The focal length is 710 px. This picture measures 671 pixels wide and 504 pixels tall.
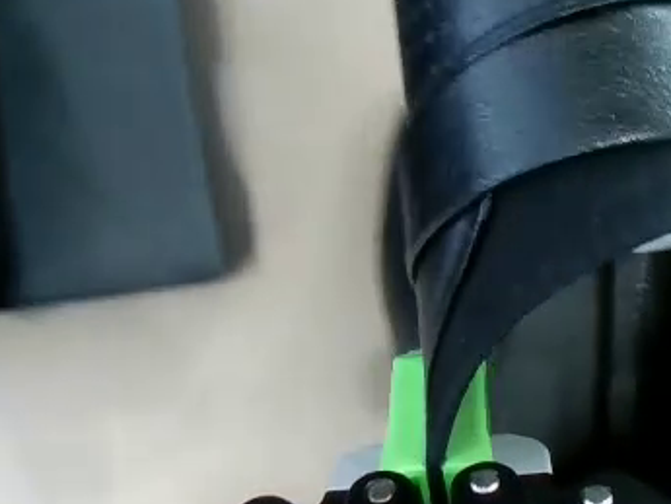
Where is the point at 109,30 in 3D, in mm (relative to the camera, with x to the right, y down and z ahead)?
(-116, -109, 332)

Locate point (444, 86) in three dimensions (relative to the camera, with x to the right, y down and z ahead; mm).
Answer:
(17, -26, 106)

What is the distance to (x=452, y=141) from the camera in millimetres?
104

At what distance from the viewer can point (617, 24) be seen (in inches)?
3.67

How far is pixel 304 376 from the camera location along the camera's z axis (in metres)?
0.398

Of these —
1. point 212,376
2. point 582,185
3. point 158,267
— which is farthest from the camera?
point 212,376

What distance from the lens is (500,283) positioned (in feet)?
0.319

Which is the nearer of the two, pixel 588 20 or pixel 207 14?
pixel 588 20

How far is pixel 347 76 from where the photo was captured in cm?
40.6

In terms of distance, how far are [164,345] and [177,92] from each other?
156mm

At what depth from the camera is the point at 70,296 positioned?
35.9 centimetres

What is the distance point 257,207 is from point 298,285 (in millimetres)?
51

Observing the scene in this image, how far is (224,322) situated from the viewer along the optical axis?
40.8 centimetres

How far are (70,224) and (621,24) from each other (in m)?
0.316

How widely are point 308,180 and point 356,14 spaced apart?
4.11 inches

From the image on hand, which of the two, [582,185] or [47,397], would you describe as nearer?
[582,185]

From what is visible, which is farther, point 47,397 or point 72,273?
point 47,397

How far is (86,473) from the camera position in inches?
16.42

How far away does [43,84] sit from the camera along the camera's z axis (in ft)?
1.117

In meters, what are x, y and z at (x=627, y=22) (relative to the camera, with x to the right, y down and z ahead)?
(0.042, -0.034, 0.093)

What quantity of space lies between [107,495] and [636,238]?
1.331 ft

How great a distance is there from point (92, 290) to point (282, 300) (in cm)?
10.8

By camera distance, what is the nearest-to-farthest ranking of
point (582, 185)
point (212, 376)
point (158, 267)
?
1. point (582, 185)
2. point (158, 267)
3. point (212, 376)
